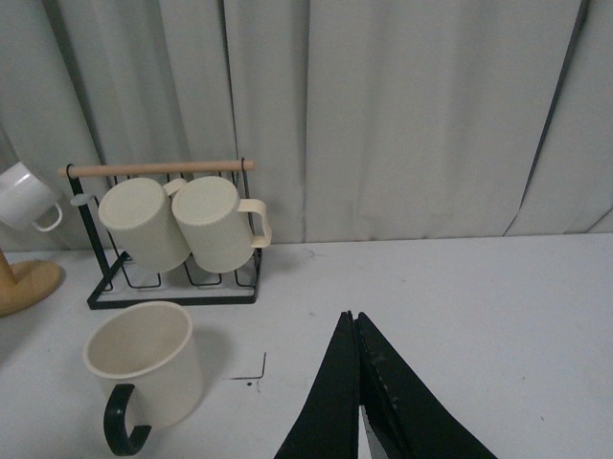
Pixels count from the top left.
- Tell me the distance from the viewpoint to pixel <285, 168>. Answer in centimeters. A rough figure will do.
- approx. 55 centimeters
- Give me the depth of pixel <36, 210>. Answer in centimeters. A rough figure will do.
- approx. 50 centimeters
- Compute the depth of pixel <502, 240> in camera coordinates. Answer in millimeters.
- approx. 638 millimeters
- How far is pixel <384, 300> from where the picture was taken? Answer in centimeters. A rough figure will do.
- approx. 51 centimeters
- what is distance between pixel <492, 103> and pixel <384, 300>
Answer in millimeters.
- approx. 298 millimeters
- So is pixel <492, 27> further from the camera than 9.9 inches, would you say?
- yes
